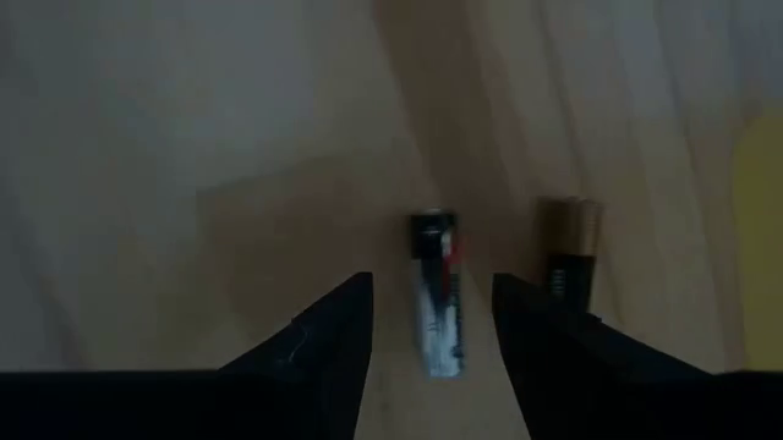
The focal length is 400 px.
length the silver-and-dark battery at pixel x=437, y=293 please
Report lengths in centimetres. 5.0
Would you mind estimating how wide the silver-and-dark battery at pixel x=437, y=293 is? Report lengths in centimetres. 1.3
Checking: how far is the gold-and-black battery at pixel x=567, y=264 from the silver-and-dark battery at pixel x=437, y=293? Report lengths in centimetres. 4.1
